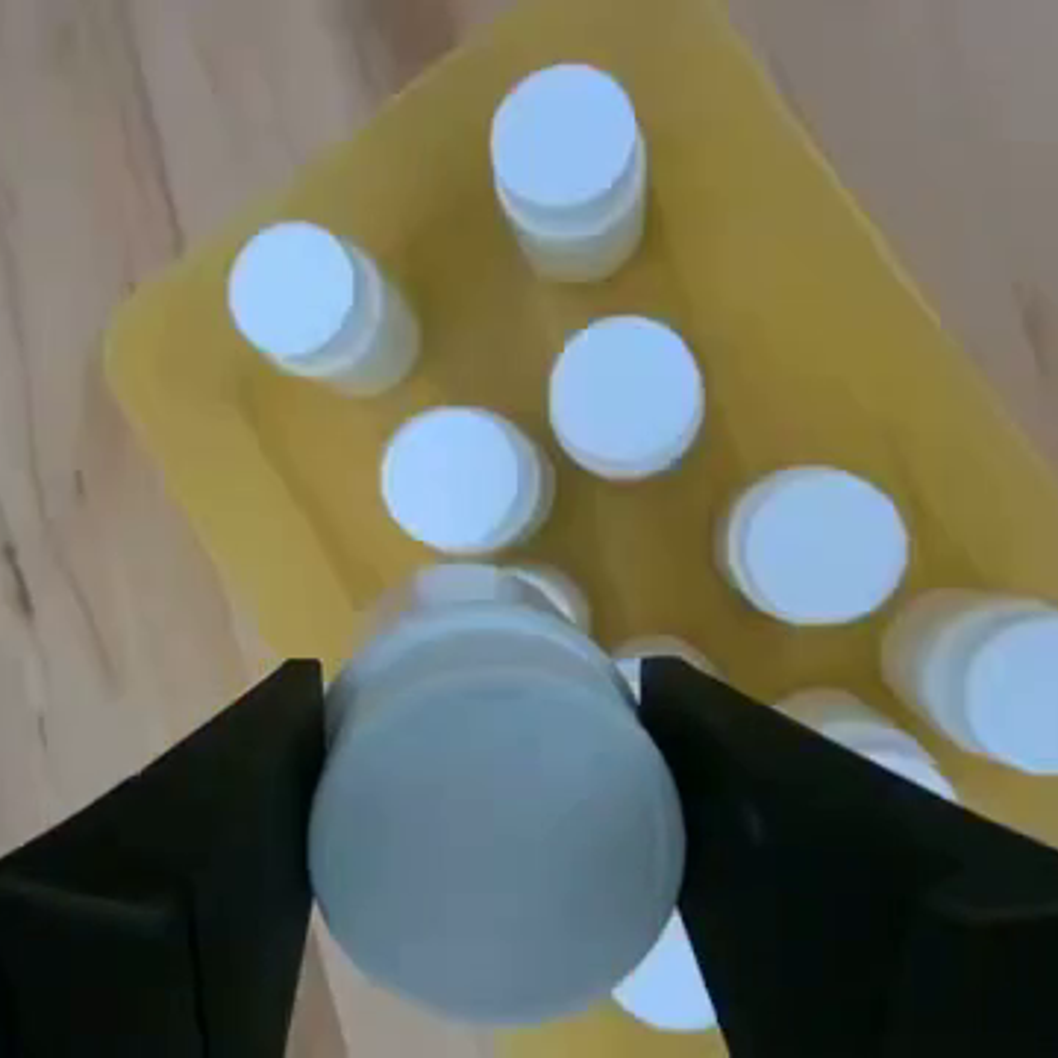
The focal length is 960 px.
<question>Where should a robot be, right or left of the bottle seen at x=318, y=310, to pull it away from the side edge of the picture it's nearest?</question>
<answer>right</answer>
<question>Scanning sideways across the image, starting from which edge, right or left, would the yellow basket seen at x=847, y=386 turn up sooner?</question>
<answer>right</answer>
